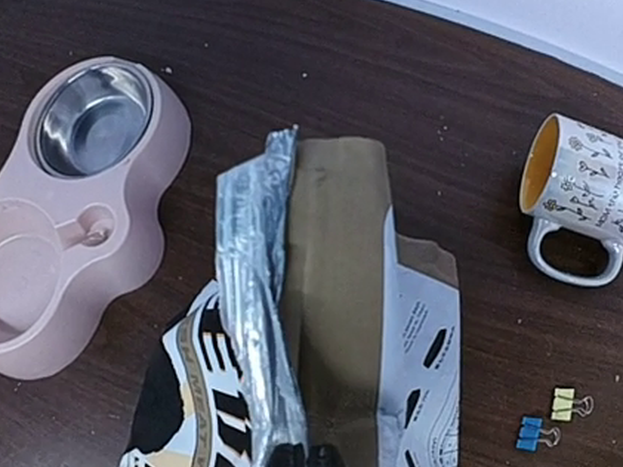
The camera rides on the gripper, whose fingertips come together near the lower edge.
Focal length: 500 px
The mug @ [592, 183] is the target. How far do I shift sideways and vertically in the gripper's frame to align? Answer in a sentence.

Go 220 mm to the right and 39 mm down.

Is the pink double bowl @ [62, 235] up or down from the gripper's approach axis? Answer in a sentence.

You'd move down.

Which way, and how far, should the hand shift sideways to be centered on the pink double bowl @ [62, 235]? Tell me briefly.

Roughly 189 mm to the left.

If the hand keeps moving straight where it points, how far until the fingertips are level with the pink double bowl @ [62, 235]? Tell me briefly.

Around 260 mm to go.

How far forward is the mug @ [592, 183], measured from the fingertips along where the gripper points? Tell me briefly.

Still 249 mm.

